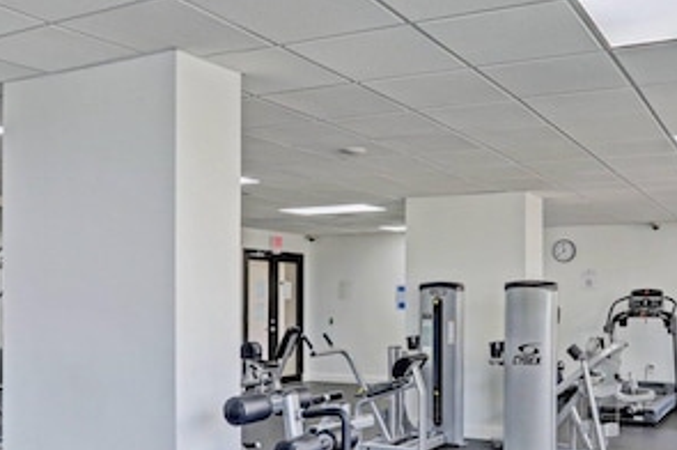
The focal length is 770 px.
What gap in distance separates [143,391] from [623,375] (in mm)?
7798

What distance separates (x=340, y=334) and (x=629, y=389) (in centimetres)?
523

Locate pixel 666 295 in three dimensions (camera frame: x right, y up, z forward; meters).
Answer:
(4.25, -0.90, 9.57)

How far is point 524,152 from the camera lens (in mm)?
5254

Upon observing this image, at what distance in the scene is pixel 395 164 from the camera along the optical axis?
5.76m

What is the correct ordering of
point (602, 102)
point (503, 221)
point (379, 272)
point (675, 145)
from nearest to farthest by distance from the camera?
point (602, 102), point (675, 145), point (503, 221), point (379, 272)

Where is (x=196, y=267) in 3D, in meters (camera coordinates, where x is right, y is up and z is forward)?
(-0.59, -0.19, 3.34)

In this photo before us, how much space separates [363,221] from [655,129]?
5989 mm

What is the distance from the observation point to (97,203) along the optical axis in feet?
11.7

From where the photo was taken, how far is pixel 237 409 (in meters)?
3.20

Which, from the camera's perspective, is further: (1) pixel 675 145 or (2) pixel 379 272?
(2) pixel 379 272

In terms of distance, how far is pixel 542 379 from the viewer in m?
6.13

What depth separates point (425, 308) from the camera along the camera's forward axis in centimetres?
709

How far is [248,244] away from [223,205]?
7.94m

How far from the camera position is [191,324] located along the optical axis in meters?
3.30

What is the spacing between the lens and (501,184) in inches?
262

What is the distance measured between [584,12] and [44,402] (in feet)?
9.38

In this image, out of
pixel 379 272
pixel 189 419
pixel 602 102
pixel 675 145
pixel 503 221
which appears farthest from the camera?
pixel 379 272

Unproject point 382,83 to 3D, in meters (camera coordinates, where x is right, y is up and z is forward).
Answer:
(0.21, 0.65, 3.69)

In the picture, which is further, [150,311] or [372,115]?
[372,115]

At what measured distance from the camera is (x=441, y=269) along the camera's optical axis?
7.49m

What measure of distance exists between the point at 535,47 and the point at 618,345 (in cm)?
427

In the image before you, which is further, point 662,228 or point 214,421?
point 662,228
